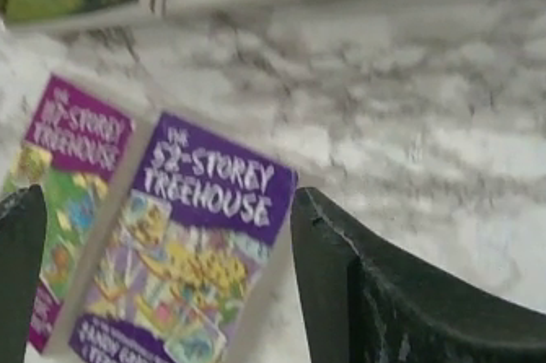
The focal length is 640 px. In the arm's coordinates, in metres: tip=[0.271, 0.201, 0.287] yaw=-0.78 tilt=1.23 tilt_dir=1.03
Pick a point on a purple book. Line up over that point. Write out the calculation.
Purple book: at (75, 142)
Going straight down, the gripper lands at: (450, 261)
Error right in the picture ≈ -0.272 m
Error up in the picture ≈ 0.106 m
Picture right, in the arm's axes = (cos(yaw), sin(yaw)) = (cos(-0.78), sin(-0.78)) = (0.711, -0.703)
Picture up, in the arm's axes = (-sin(yaw), cos(yaw)) = (0.703, 0.711)
Move = error right × picture right + error up × picture up = -0.272 × (0.711, -0.703) + 0.106 × (0.703, 0.711) = (-0.119, 0.267) m
Target = tip + move = (0.271, 0.201) + (-0.119, 0.267) = (0.152, 0.468) m
Length of the move = √((-0.119)² + 0.267²) = 0.292 m
Lined up before the move (within 0.02 m)? 0.292 ≥ 0.02, so no
